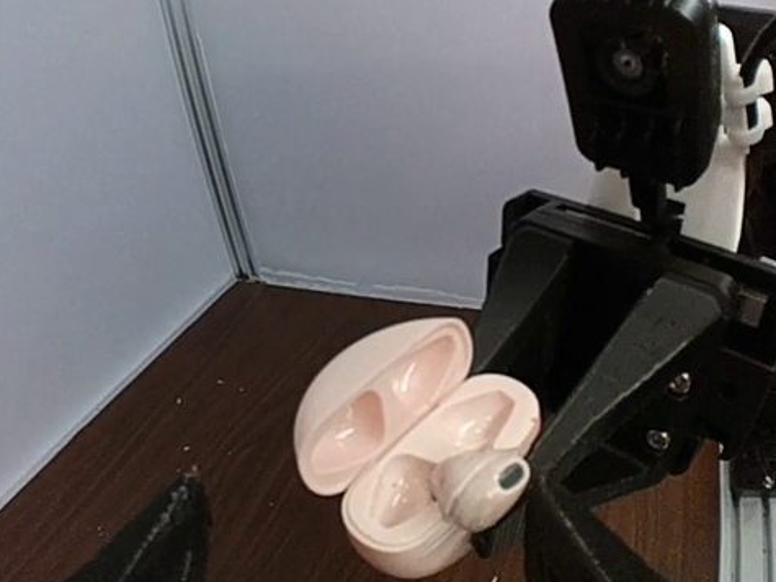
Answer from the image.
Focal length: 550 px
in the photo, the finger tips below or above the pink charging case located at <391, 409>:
below
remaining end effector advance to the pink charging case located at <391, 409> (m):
0.019
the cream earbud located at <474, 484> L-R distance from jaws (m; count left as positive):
-0.019
